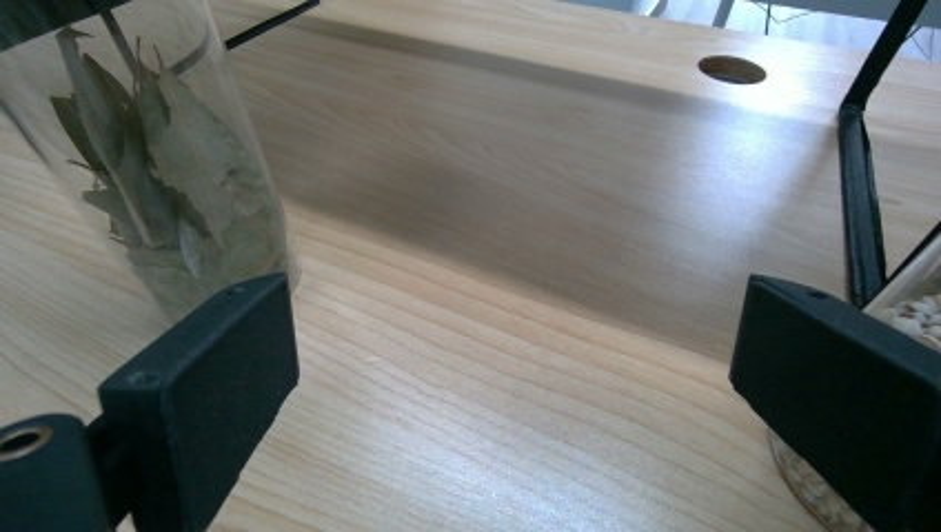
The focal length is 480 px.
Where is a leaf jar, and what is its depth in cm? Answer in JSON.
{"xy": [123, 105], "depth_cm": 13.9}
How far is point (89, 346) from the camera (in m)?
0.20
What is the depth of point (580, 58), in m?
0.38
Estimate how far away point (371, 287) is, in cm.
22.1
